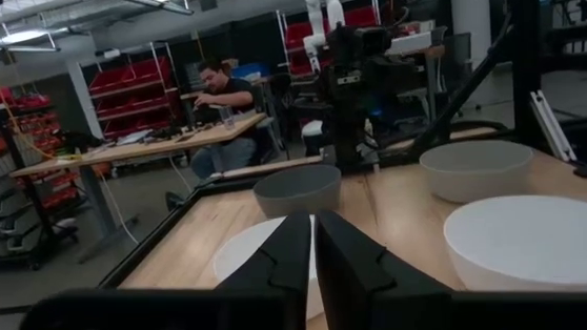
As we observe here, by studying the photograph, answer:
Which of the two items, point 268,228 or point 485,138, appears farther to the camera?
point 485,138

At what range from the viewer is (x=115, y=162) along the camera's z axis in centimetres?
231.6

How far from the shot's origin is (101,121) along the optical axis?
479.8 centimetres

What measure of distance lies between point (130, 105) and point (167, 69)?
737mm

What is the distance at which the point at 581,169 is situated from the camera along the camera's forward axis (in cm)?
53.6

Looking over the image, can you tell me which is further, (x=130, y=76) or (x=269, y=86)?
(x=130, y=76)

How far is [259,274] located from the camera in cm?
6.3

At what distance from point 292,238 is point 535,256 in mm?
390

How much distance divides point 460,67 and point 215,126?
264.6 cm

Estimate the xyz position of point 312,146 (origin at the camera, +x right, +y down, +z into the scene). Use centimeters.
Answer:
(14.2, -13.5, 251.8)

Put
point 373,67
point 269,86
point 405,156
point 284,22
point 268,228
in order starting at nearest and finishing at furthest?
point 268,228, point 373,67, point 405,156, point 269,86, point 284,22

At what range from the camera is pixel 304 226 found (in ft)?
0.290

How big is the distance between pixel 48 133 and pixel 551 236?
3.777 metres

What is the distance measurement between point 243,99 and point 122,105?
2.879 metres

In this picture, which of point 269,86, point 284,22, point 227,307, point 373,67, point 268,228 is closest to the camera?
point 227,307

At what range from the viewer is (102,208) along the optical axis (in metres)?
2.992

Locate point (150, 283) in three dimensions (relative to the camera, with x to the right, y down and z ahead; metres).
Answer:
(-0.203, 0.169, 0.478)

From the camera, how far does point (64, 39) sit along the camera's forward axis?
180.83 inches

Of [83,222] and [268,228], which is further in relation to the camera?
[83,222]

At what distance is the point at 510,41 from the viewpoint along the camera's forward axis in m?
0.646

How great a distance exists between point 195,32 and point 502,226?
4.892 metres

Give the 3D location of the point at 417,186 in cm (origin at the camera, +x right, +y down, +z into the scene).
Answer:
(22.0, 3.8, 61.0)

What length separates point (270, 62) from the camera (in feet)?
14.981
